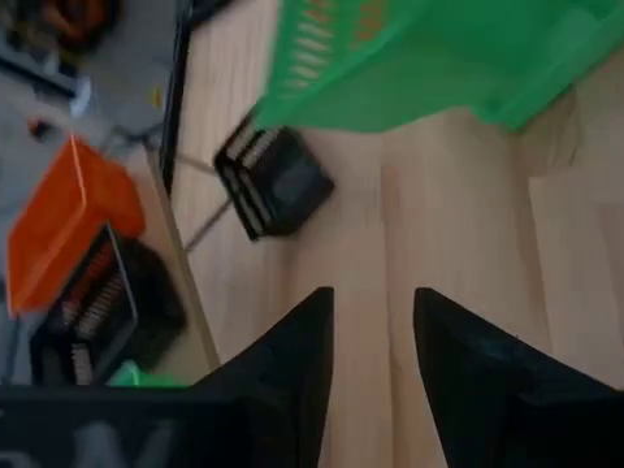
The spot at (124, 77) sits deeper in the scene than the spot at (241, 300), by 100.2 inches.
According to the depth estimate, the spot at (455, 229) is 14.8 inches from the camera.
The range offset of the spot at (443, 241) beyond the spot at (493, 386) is 12.5 inches.
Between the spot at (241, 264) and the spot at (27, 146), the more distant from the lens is the spot at (27, 146).
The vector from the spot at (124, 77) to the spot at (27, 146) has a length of 47.1 inches.
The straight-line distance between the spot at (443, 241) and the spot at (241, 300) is 10.5 inches.
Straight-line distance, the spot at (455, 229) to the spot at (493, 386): 13.0 inches.
